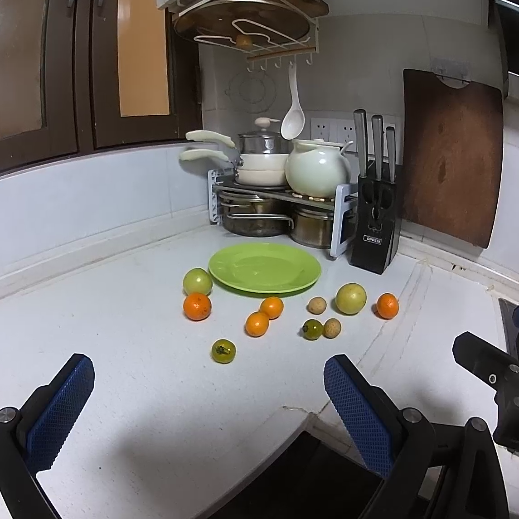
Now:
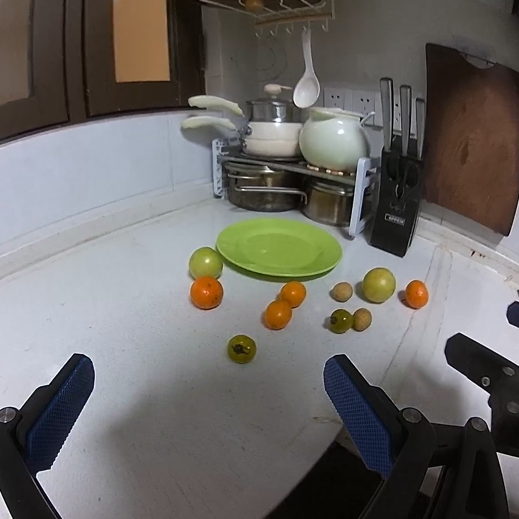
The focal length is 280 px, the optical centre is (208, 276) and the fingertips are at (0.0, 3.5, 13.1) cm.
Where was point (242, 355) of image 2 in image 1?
[223, 355]
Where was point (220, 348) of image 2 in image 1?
[207, 351]
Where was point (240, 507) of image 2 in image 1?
[217, 476]
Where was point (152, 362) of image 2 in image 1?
[148, 361]
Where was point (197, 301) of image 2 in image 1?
[189, 313]
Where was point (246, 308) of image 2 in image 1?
[230, 319]
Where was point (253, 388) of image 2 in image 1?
[232, 382]
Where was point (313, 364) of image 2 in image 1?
[285, 364]
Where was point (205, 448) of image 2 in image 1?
[190, 429]
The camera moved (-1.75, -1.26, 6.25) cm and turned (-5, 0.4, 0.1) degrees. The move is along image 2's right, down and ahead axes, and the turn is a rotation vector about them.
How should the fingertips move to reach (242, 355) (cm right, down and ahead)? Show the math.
Match in image 1: (223, 355)
Lens distortion: small
Without the rotation = (223, 355) rotated by (5, -0.4, -0.1) degrees = (221, 329)
Parallax in y = 329 - 355 = -26 px
Pixels from centre = 329 - 276 = 53 px
Depth = (focal length · move down - pixels from centre · move ahead) / parallax = (280 · (-1.26) - 53 · 6.25) / (-26) = (-352.8 - 331.25) / (-26) = -684.05 / (-26) = 26.3 cm
Right of the camera ≈ 3.2 cm
Down from the camera ≈ 7.6 cm
Offset = (right, down, depth) - fingertips = (3.2, 7.6, 26.3) - (0.0, 3.5, 13.1) = (3.2, 4.1, 13.2) cm
Between the fingers? no
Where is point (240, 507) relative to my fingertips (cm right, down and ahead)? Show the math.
Match in image 1: (217, 476)
Lens distortion: too large to triangulate
Depth by eye ≈ 15.3 cm
Right of the camera ≈ 2.3 cm
Down from the camera ≈ 17.1 cm
Offset = (right, down, depth) - fingertips = (2.3, 17.1, 15.3) - (0.0, 3.5, 13.1) = (2.3, 13.6, 2.2) cm
Between the fingers? no
